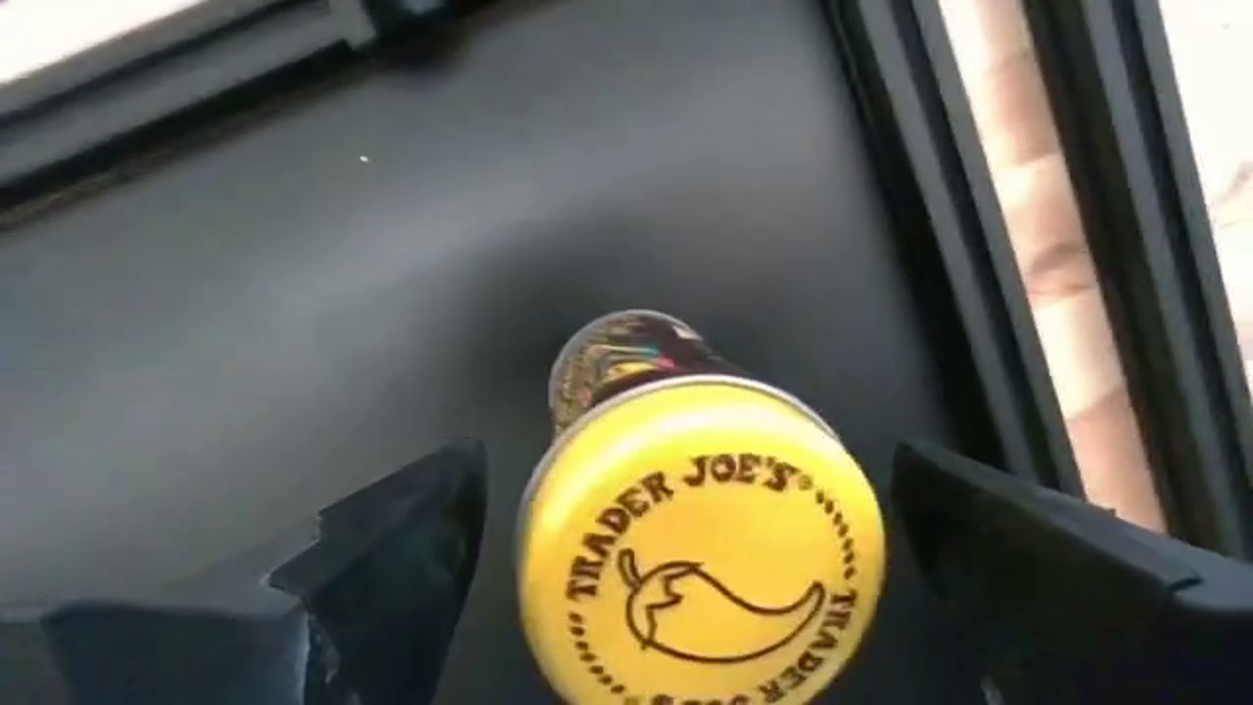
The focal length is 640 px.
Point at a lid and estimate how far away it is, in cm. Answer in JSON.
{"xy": [701, 557], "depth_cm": 7.9}
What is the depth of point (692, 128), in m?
0.179
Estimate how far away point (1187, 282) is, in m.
0.182
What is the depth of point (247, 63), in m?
0.153
